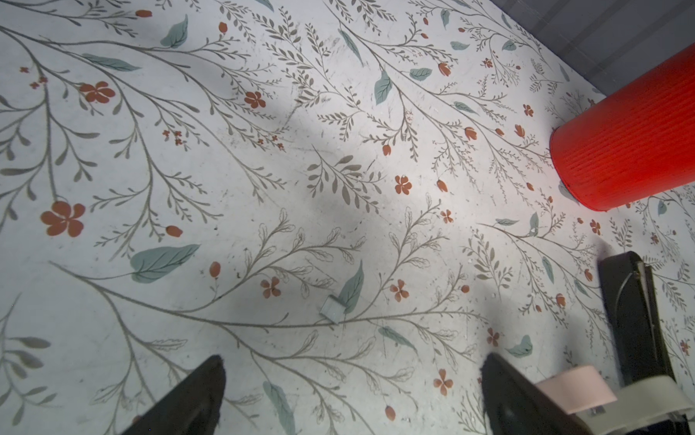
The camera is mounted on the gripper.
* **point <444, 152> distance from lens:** 24.0 cm
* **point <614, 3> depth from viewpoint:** 34.4 cm
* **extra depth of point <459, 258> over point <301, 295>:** 4.6 cm
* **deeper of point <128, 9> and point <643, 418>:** point <128, 9>
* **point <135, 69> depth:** 17.5 cm
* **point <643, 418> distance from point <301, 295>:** 21.0 cm
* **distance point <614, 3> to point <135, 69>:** 55.5 cm
